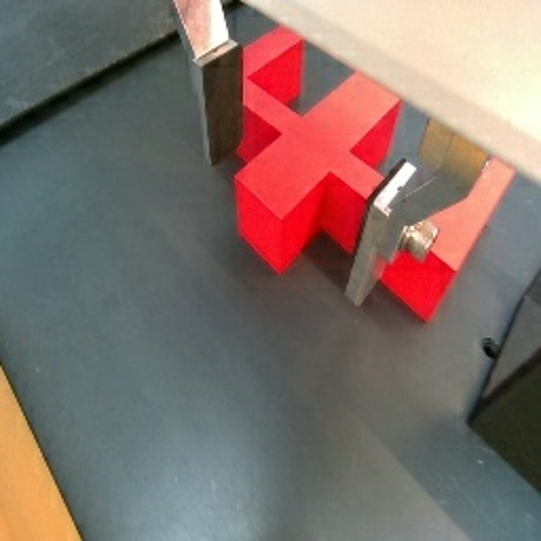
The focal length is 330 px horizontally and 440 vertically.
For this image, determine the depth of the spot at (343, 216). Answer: 16.1 cm.
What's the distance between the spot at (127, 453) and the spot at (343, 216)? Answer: They're about 12.1 cm apart.
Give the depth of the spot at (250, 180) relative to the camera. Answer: About 15.1 cm.
